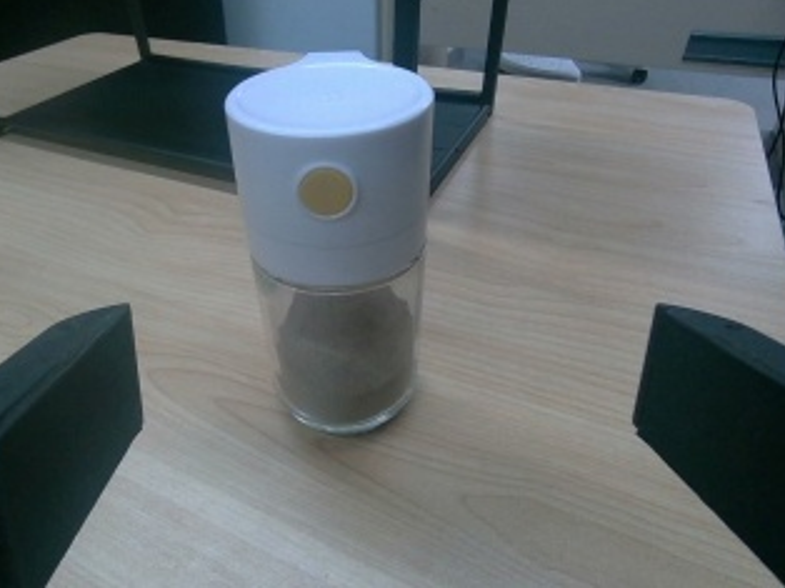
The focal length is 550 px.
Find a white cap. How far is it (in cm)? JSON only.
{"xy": [326, 116], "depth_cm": 15.3}
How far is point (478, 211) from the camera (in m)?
0.378
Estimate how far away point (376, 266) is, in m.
0.174
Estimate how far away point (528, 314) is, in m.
0.293
